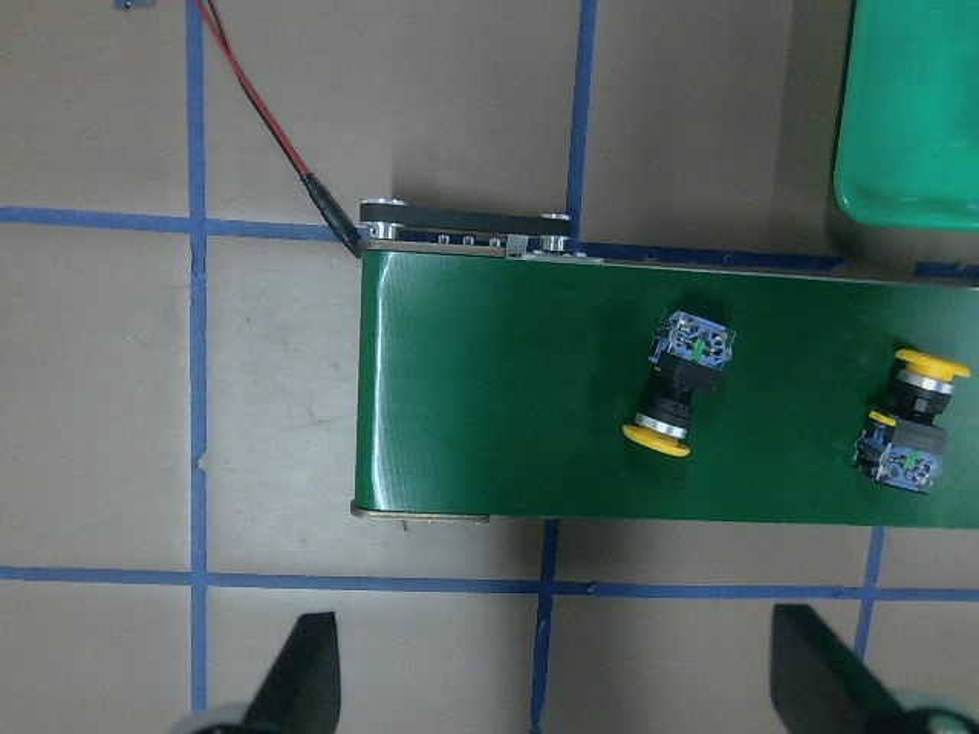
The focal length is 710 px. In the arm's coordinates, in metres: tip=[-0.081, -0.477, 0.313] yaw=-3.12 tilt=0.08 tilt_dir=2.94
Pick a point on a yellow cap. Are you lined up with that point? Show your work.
Yellow cap: at (640, 435)
Spot straight below the gripper: (485, 414)
Gap right in the image ≈ 0.086 m
Gap up in the image ≈ -0.012 m
Image right, in the arm's axes = (cos(yaw), sin(yaw)) = (cos(-3.12), sin(-3.12)) = (-1.000, -0.022)
Image up, in the arm's axes = (-sin(yaw), cos(yaw)) = (0.022, -1.000)
Move = gap right * image right + gap up * image up = 0.086 * (-1.000, -0.022) + (-0.012) * (0.022, -1.000) = (-0.086, 0.010) m
Goal = tip + move = (-0.081, -0.477) + (-0.086, 0.010) = (-0.167, -0.467) m
Distance to move = sqrt((-0.086)^2 + 0.010^2) = 0.087 m
Lined up (within 0.02 m)? 0.087 >= 0.02, so no
